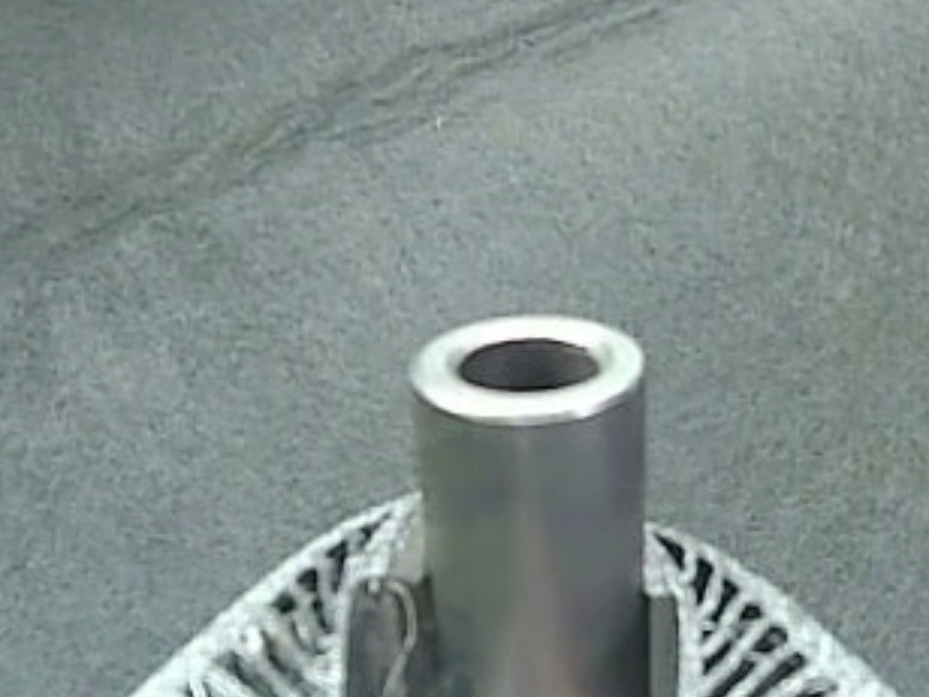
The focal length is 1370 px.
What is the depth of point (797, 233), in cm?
32.0
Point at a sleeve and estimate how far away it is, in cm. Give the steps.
Location: (523, 523)
Edges: (423, 549), (643, 549)
Size in pixels = 643 - 423 = 220 px
Actual size ~ 2.0 cm
Depth = focal length * actual size / size in pixels = 1370 * 2.0 / 220 = 12.5 cm
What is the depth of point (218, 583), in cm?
25.4
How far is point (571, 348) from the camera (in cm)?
12.6
